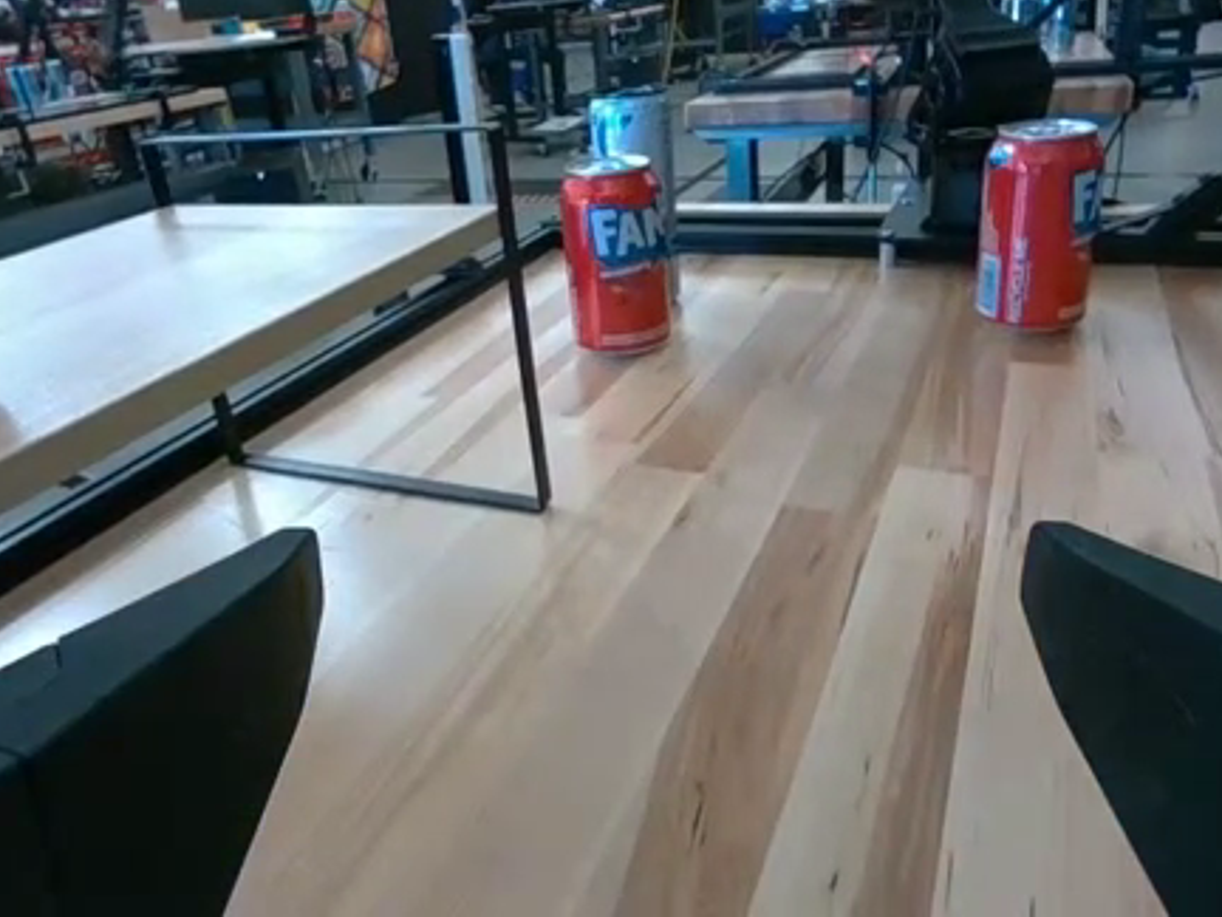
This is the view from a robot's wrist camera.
Let me know the length of the red can at [1045, 162].
A. 8.0 cm B. 12.5 cm C. 5.2 cm
Answer:
B
Planning a pinch grasp: is the red can at [1045, 162] narrower than the 4.7 cm finger gap?
A. No B. Yes
Answer:
A
